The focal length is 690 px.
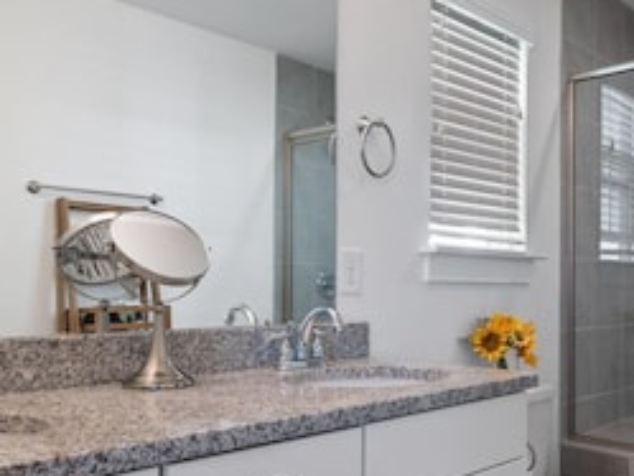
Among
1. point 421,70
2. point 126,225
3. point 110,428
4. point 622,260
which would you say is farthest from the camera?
point 622,260

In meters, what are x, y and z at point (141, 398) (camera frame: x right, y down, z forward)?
(-0.30, 0.29, 1.25)

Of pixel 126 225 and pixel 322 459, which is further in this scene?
pixel 126 225

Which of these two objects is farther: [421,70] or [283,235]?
[421,70]

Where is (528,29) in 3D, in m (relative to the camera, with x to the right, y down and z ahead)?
(0.79, -0.75, 2.51)

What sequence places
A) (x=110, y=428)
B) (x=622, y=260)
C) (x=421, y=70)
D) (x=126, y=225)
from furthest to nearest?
(x=622, y=260) > (x=421, y=70) > (x=126, y=225) > (x=110, y=428)

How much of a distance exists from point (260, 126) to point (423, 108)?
60 centimetres

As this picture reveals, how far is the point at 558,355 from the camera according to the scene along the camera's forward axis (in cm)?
255

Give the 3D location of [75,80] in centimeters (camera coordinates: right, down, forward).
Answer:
(-45, -29, 144)

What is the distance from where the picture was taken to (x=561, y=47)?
107 inches

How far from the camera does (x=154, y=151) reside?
1.54 meters

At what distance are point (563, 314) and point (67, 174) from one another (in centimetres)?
192

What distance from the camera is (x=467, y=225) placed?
223 cm

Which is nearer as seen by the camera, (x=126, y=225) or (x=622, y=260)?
(x=126, y=225)

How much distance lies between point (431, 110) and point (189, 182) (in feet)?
2.83

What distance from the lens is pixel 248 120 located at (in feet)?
5.58

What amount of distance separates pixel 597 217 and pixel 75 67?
214 cm

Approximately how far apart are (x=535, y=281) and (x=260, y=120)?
4.23 feet

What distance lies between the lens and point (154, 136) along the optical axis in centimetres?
155

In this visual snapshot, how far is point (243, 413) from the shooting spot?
1039mm

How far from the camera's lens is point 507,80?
2.46 metres

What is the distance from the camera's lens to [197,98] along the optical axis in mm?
1628

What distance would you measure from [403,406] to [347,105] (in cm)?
95
